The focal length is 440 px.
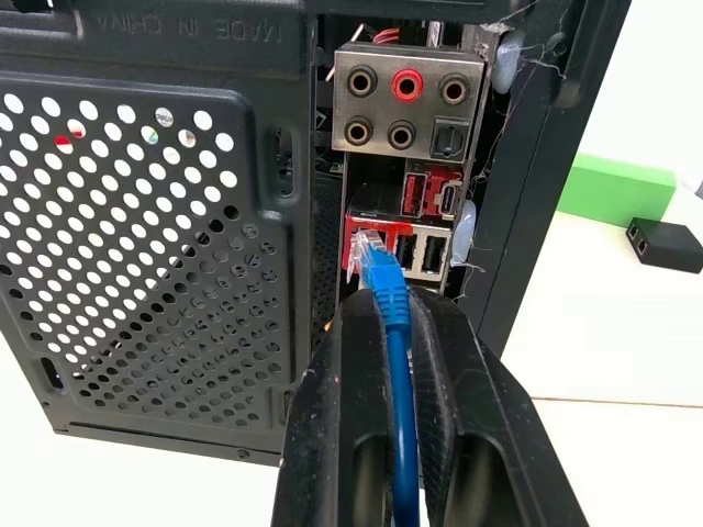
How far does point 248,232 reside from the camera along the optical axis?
0.134m

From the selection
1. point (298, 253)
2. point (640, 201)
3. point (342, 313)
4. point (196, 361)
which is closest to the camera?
point (342, 313)

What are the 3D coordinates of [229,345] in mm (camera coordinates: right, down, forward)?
(-44, 31, 162)

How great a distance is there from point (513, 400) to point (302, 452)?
3.1 cm

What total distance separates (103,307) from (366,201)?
10.4 cm

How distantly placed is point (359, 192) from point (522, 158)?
50 mm

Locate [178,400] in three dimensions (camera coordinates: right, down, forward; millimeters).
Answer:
(-72, 59, 184)

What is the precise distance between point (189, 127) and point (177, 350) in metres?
0.090

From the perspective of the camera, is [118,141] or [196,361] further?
[196,361]

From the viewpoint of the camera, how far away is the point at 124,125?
11.8 cm

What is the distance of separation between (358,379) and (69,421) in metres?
0.197

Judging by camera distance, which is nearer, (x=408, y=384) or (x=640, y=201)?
(x=408, y=384)

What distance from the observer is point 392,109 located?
0.367 feet

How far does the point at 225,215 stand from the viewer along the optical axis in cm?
13.1

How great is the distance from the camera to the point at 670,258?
36.2cm

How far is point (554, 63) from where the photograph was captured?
97mm

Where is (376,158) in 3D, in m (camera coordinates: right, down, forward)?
(0.009, -0.033, 0.135)

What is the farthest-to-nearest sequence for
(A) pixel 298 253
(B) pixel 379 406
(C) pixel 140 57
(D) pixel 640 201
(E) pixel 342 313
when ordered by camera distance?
(D) pixel 640 201
(A) pixel 298 253
(C) pixel 140 57
(E) pixel 342 313
(B) pixel 379 406

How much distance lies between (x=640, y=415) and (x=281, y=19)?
0.871ft

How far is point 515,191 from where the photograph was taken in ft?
0.382

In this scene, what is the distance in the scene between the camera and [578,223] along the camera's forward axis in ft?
1.382

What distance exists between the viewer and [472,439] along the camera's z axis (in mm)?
58

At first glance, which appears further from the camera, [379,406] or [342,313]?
[342,313]
